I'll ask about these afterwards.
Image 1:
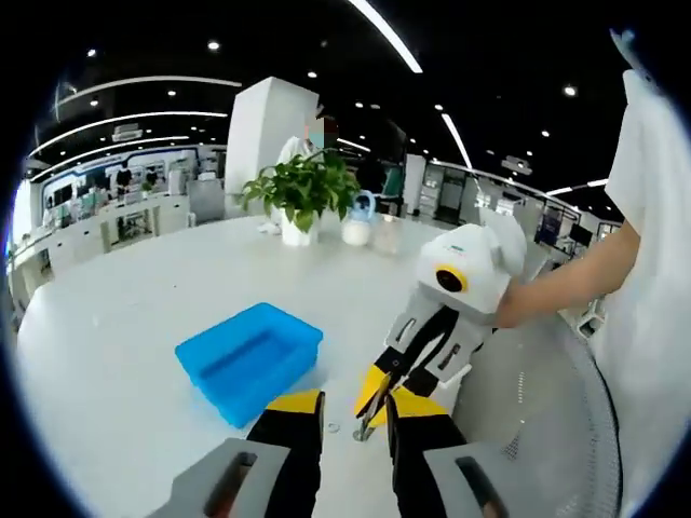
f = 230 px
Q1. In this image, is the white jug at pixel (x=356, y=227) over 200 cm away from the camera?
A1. no

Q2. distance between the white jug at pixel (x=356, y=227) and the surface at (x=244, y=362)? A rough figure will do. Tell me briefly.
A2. Around 63 cm.

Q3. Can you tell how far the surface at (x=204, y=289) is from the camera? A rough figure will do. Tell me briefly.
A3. The camera is 43 cm from the surface at (x=204, y=289).

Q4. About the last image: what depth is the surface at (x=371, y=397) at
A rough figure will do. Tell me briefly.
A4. Approximately 17 cm.

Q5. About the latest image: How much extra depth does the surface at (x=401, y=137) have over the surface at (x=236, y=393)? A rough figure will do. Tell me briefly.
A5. Looks like 146 cm.

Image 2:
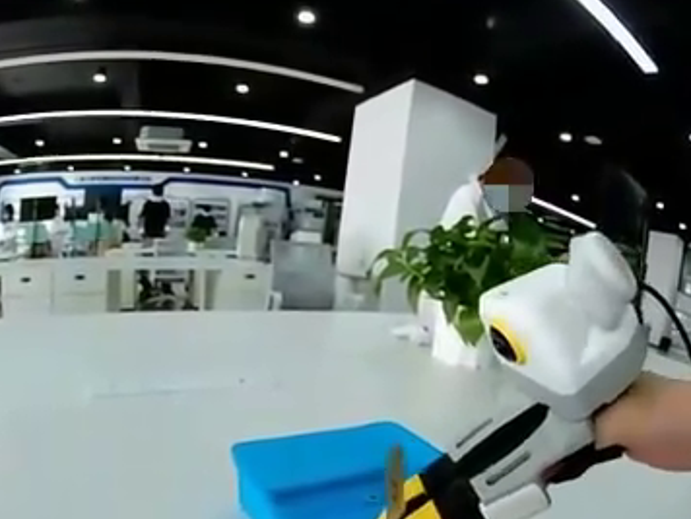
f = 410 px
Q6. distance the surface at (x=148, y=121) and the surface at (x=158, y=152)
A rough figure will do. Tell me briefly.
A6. 47 cm or so.

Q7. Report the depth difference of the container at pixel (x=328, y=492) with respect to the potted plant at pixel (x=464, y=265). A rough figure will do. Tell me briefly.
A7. Just about -42 cm.

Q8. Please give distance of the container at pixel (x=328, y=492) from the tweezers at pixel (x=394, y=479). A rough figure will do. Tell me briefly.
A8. About 15 cm.

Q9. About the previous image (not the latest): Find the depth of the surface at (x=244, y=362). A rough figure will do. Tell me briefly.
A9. Close to 28 cm.

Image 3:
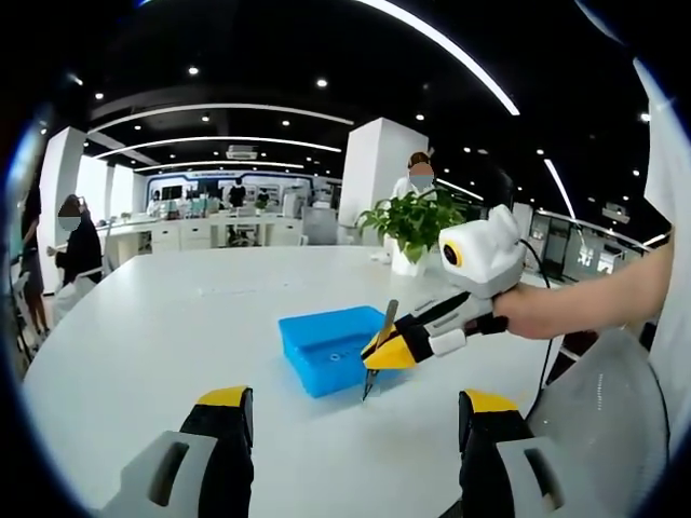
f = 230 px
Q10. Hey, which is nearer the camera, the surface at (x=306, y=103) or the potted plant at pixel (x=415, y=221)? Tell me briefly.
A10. The potted plant at pixel (x=415, y=221) is in front.

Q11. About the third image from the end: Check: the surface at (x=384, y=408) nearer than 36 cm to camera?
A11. yes

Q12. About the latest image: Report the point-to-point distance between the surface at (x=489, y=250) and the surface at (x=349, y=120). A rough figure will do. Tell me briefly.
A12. Roughly 420 cm.

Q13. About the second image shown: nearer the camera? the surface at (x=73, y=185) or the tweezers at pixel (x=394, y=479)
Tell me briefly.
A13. The tweezers at pixel (x=394, y=479) are in front.

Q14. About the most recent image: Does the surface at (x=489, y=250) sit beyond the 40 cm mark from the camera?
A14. no

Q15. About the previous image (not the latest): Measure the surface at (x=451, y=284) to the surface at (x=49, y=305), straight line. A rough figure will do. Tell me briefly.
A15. 252 cm or so.

